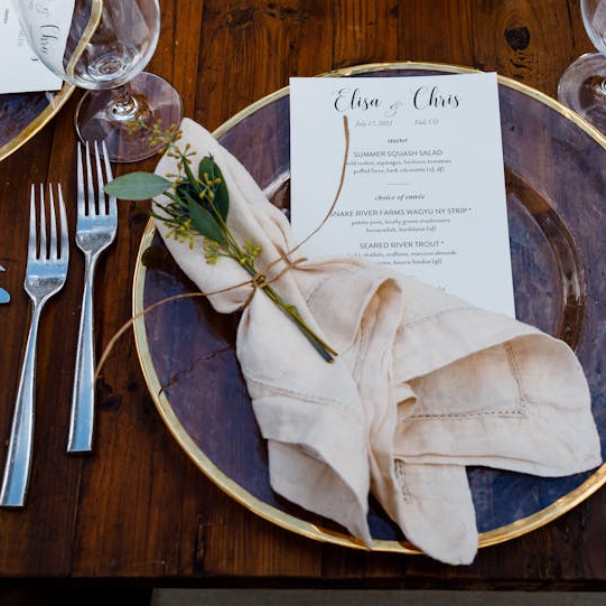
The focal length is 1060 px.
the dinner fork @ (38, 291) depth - 0.637 m
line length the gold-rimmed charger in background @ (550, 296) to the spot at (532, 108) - 0.128 m
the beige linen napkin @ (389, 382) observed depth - 0.563 m
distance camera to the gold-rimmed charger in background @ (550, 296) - 0.626 m
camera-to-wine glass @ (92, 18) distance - 0.633 m
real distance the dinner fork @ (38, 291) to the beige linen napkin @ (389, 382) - 0.228 m
